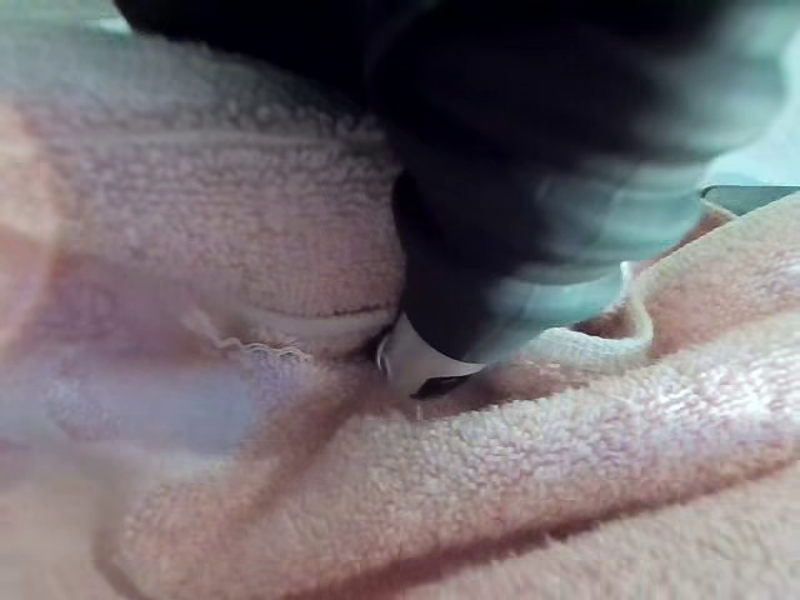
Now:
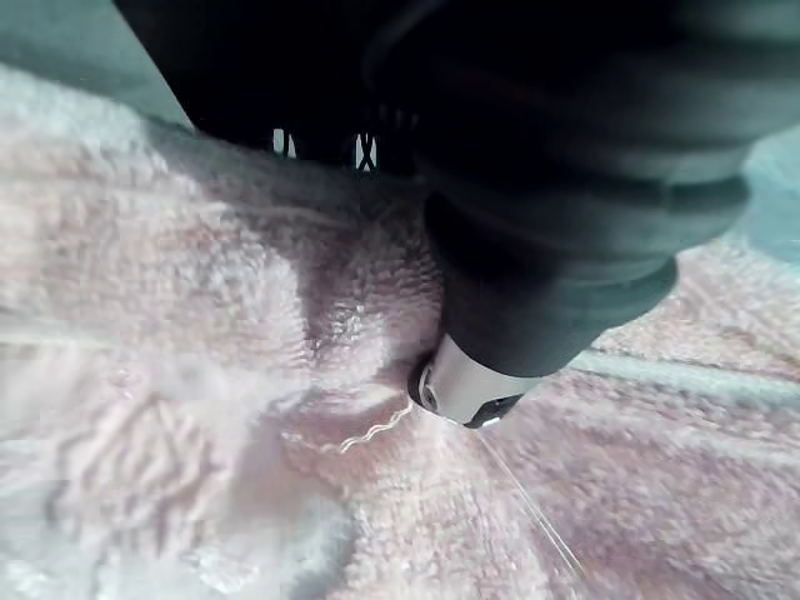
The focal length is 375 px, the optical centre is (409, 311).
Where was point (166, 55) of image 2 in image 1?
out of view
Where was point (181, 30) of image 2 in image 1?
out of view
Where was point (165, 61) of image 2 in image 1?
out of view
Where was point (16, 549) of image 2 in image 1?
out of view
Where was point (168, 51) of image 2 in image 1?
out of view
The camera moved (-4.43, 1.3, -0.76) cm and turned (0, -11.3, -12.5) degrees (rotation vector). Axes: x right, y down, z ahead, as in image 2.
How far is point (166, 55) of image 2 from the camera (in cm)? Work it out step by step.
Same point in image 1: out of view, so can't triangulate
Depth by eye ~ 12.1 cm
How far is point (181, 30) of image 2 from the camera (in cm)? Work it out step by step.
Same point in image 1: out of view, so can't triangulate
Depth by eye ~ 11.1 cm
